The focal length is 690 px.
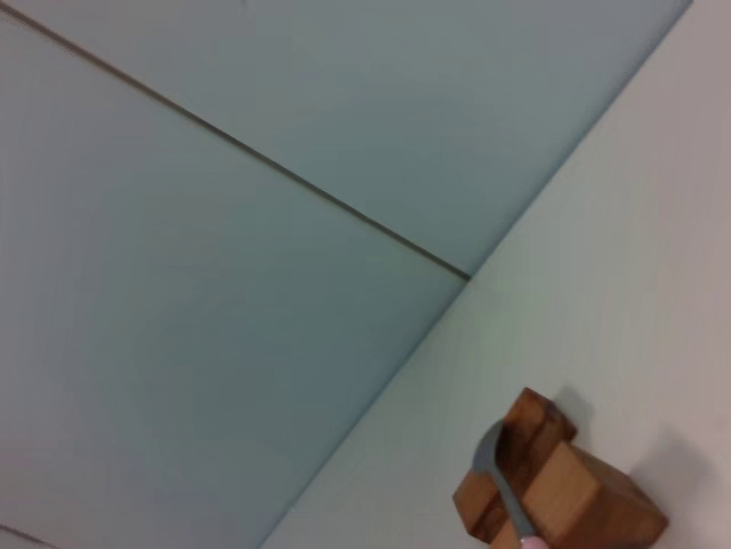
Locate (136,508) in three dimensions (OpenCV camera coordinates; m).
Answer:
(-0.193, 0.189, 0.570)

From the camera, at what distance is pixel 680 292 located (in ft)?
0.887

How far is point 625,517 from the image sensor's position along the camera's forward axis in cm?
21.0

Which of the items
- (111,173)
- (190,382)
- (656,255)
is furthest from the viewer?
(190,382)

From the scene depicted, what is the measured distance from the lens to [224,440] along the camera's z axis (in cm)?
53.7

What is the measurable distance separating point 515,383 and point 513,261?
0.346ft

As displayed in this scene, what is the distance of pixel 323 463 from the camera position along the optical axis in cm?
54.9

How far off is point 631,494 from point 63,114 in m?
0.371

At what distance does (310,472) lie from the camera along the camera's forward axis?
1.815ft

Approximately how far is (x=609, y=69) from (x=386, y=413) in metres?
0.266

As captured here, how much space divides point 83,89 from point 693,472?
37.4cm

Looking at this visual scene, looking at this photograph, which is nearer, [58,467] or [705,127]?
[705,127]

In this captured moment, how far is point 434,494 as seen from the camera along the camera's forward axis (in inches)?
14.25

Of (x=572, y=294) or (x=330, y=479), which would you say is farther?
(x=330, y=479)

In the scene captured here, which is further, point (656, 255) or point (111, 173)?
point (111, 173)

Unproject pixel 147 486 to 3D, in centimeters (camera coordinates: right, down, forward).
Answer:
(-18.0, 16.8, 55.9)

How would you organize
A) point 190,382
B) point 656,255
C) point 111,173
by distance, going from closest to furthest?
point 656,255
point 111,173
point 190,382

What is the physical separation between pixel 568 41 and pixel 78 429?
44.0 centimetres

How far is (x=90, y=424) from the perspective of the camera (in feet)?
1.731

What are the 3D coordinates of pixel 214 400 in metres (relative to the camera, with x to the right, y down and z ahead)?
(-0.119, 0.093, 0.518)

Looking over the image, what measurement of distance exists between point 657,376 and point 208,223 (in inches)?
11.68

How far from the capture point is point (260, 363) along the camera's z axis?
503 mm

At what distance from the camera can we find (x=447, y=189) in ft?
1.463
